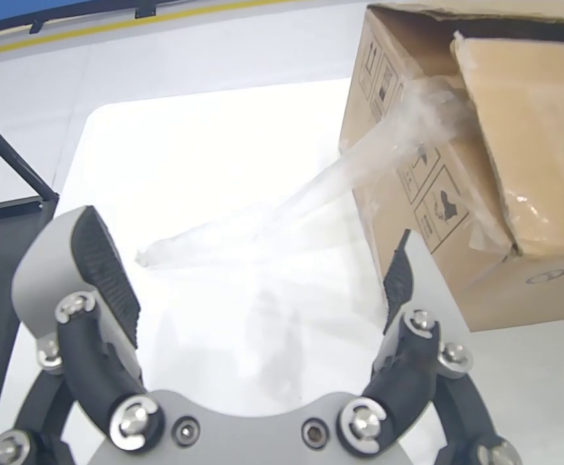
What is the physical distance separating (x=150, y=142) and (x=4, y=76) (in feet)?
6.529

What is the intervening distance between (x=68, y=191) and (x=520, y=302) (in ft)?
1.499

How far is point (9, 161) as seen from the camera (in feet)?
1.581

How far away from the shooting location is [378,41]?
9.45 inches

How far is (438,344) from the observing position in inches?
3.41

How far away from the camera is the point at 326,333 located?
278 millimetres

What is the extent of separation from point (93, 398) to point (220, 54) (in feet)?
6.065

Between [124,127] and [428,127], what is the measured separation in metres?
0.399

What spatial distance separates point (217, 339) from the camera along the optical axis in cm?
27.3

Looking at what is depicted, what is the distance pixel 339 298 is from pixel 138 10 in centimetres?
242.4

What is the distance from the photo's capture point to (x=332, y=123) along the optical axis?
41.6cm

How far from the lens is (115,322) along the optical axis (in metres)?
0.083

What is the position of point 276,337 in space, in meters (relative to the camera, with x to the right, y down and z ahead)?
(-0.005, 0.092, 0.276)

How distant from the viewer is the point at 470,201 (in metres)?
0.157

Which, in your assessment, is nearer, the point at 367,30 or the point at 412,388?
the point at 412,388

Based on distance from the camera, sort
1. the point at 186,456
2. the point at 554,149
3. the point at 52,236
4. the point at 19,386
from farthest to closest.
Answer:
the point at 19,386 → the point at 554,149 → the point at 52,236 → the point at 186,456

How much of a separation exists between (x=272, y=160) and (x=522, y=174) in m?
0.265

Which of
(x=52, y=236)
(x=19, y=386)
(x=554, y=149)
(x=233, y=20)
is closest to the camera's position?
(x=52, y=236)

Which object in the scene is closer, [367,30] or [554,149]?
[554,149]

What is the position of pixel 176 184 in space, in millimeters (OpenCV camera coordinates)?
(-127, -59, 364)

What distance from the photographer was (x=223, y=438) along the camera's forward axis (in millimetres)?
58

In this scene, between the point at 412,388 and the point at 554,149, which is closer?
the point at 412,388

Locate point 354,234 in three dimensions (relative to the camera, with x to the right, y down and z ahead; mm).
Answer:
(74, 2, 328)
